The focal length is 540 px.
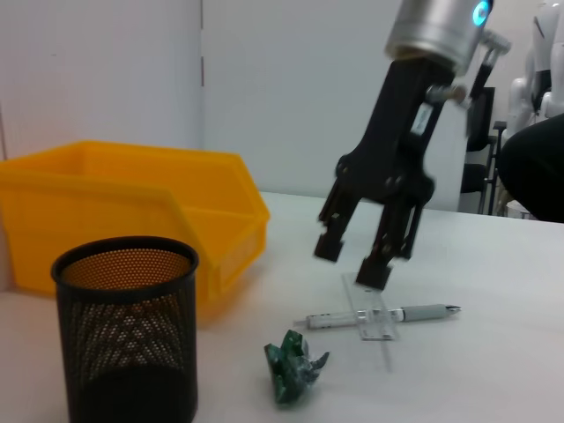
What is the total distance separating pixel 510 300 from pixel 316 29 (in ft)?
1.513

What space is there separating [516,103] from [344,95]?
161.4cm

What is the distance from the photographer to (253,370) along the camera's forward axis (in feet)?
1.279

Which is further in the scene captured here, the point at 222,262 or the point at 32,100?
the point at 32,100

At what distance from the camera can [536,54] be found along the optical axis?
6.170 ft

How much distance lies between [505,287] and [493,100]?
2.177 m

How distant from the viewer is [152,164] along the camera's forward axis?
0.554 meters

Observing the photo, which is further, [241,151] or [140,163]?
[241,151]

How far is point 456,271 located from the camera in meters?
0.567

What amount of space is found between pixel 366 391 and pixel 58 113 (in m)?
0.399

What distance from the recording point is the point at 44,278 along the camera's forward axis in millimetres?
488

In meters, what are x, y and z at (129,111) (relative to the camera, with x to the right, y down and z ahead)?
(-0.181, -0.126, 0.665)

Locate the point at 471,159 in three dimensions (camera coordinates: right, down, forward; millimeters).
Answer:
(975, -268, 2691)

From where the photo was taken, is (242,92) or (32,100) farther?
(242,92)

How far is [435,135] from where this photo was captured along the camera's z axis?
0.759 metres

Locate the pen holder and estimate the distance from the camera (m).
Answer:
(128, 326), 0.288 m

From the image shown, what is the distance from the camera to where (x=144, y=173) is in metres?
0.559

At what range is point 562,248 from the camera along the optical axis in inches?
25.18
